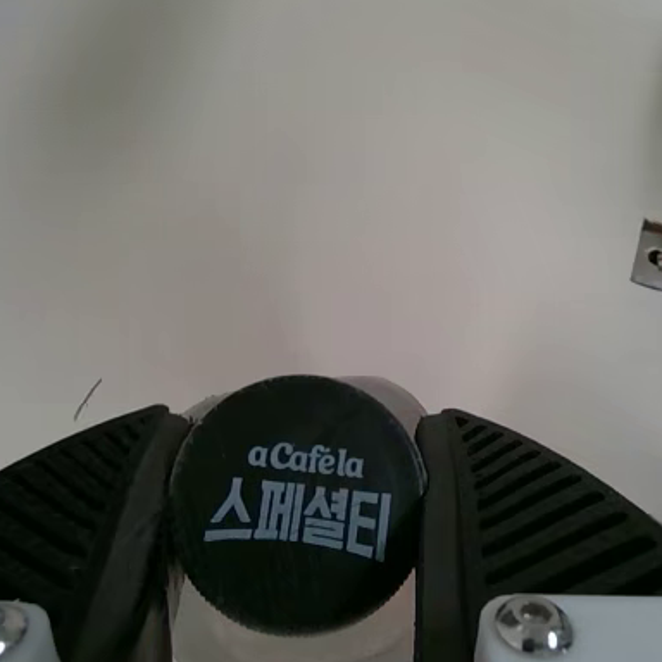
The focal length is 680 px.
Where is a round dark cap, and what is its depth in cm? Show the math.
Location: (299, 480)
Edges: (297, 376), (297, 633)
Apparent span = 633 - 376 = 257 px
Real span ~ 3.9 cm
Depth = focal length * real span / apparent span = 680 * 3.9 / 257 = 10.3 cm
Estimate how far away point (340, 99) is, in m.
0.379
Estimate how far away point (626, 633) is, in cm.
6.7
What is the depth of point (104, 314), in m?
0.341
